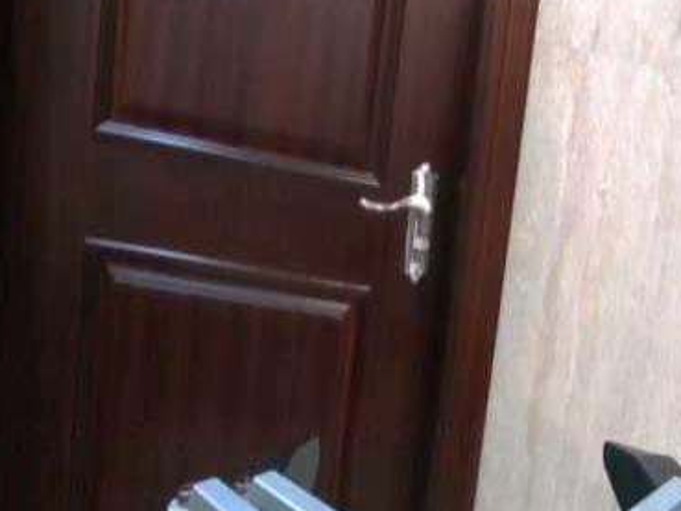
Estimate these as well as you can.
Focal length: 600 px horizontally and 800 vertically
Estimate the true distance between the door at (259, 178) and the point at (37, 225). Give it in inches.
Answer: 12.9
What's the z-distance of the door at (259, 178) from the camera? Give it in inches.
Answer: 37.9
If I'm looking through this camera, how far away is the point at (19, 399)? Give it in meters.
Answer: 0.988
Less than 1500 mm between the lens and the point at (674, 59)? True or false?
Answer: true
